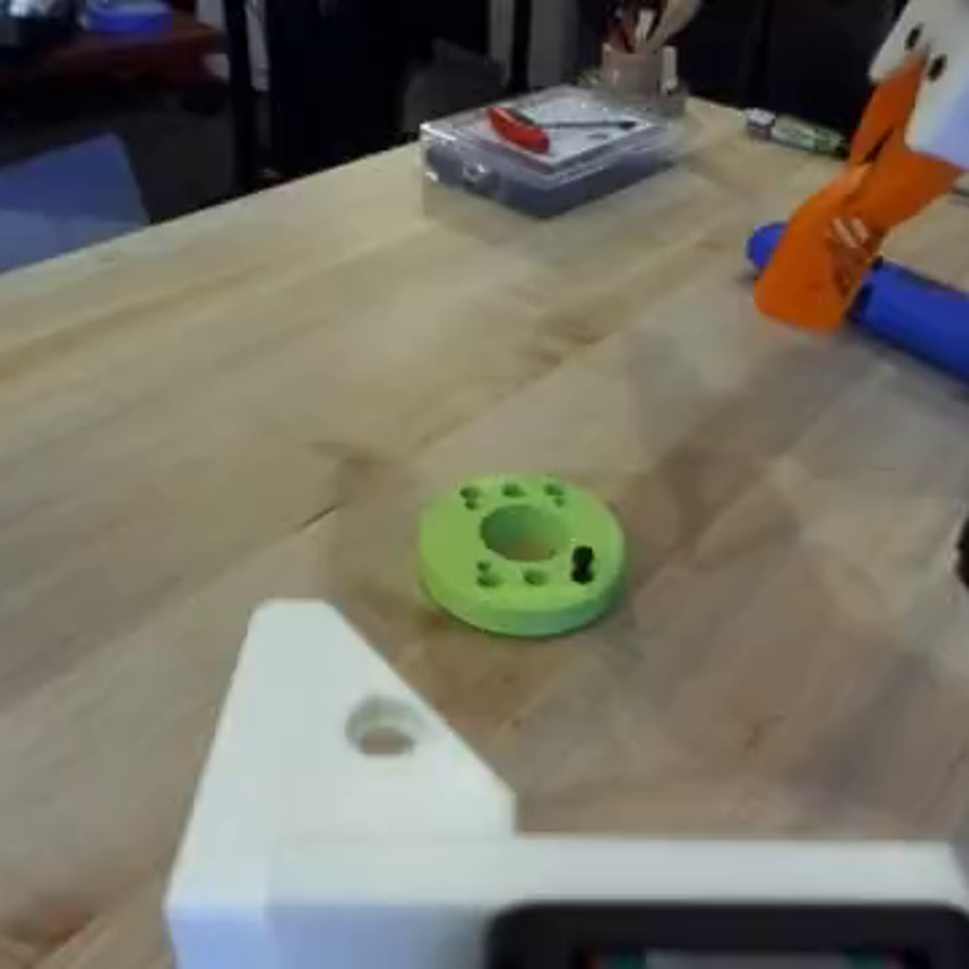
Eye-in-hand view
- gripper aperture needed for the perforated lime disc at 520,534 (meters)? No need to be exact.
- 0.09 meters
